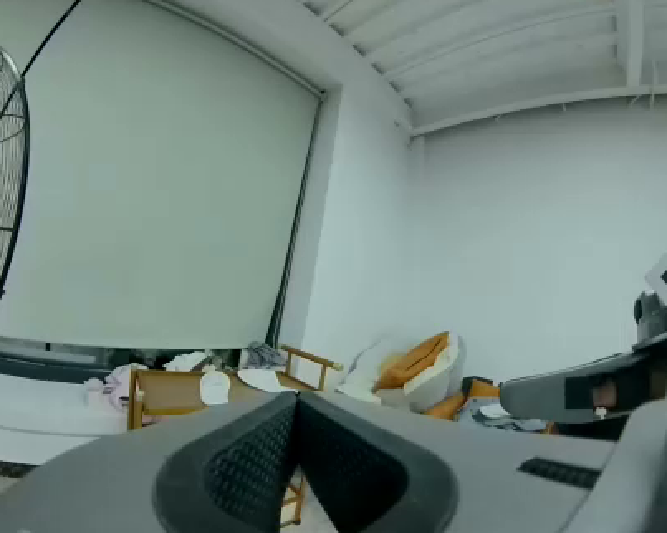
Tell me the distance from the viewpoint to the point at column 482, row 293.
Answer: 1.788 m
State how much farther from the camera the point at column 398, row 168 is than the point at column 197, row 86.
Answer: 1.081 m
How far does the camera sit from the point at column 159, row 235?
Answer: 1.024 m
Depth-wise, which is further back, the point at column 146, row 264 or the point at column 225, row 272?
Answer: the point at column 225, row 272
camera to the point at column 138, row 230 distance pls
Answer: 0.943 m
